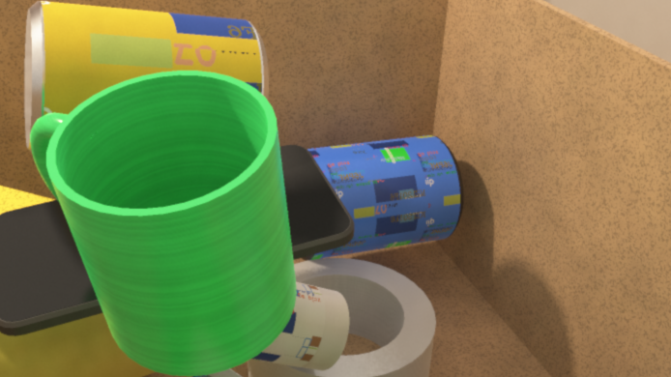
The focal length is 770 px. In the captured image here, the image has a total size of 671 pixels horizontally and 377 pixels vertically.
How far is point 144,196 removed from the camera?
0.316 metres

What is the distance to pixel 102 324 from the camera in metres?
0.414

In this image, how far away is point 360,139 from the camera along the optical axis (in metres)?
0.579

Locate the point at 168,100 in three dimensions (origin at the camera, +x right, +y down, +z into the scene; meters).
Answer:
(-0.063, -0.034, 0.292)

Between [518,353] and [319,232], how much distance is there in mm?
227

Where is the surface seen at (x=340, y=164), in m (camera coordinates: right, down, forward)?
(0.003, -0.015, 0.496)

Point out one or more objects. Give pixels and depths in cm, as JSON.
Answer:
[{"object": "can", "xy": [393, 191], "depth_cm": 49.9}, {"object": "mug", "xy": [189, 254], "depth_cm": 24.4}]

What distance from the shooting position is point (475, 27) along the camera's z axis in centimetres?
52.0

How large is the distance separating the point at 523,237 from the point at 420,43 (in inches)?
6.23

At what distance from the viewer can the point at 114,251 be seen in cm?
24.4

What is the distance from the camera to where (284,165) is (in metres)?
0.386

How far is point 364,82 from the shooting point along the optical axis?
0.556 metres

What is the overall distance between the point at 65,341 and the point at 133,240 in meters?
0.196

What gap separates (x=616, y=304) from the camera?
425 millimetres

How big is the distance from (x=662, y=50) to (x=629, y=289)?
426 millimetres
